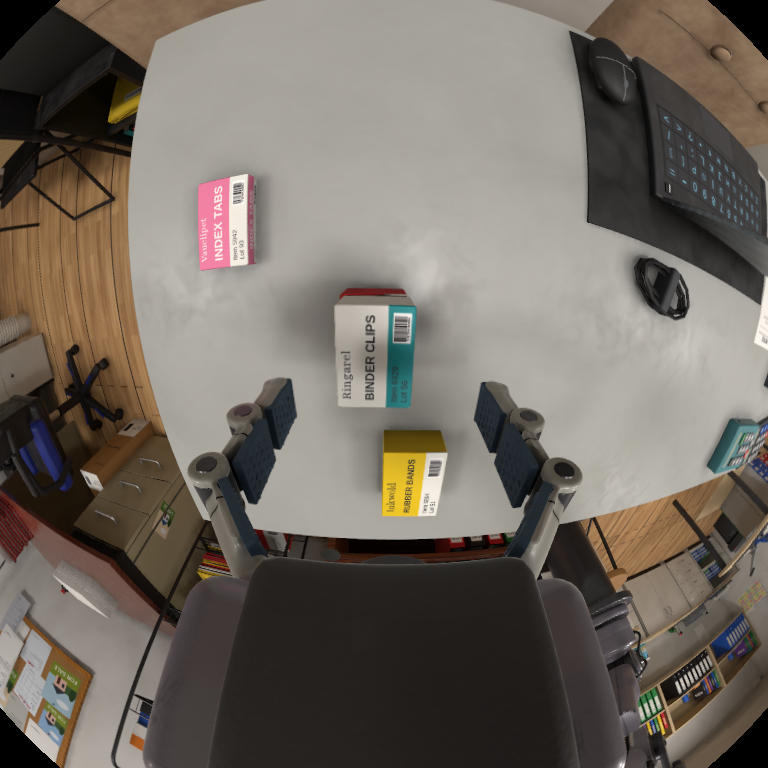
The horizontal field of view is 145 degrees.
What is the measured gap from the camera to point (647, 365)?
0.906 feet

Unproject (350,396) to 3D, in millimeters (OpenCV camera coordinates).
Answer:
(-22, 8, 202)

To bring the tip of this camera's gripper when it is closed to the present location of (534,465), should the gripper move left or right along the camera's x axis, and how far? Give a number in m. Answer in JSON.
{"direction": "right", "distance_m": 0.049}

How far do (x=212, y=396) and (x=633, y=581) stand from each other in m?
4.090

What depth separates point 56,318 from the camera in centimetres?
96.8

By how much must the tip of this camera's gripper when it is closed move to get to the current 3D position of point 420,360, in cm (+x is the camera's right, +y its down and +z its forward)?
(3.3, -3.3, 13.7)

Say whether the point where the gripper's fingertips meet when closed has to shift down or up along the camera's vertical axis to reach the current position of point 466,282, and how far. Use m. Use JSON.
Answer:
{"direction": "up", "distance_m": 0.099}

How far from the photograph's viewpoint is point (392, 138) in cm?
19.3

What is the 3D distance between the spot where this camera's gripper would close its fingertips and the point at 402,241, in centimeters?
16.0

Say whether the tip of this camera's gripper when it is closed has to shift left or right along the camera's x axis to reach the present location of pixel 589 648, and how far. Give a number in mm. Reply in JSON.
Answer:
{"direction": "right", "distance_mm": 33}

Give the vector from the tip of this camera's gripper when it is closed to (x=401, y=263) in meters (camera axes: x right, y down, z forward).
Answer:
(0.014, -0.112, 0.100)

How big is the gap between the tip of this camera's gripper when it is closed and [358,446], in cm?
18.7

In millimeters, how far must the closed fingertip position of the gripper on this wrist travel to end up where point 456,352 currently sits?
154

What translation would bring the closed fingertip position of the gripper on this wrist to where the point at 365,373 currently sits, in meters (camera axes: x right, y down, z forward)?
(-0.013, -0.018, 0.055)

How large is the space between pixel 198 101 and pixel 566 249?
388 mm

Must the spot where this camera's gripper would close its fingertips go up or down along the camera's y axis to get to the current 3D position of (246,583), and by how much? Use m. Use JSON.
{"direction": "down", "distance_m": 0.025}

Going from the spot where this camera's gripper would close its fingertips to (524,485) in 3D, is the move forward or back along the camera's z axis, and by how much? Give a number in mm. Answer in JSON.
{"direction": "back", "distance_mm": 47}

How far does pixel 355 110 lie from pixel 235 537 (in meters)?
0.295

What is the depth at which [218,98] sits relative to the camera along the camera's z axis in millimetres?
163

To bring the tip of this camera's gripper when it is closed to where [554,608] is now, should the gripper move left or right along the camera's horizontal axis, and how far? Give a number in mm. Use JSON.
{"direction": "right", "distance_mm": 28}
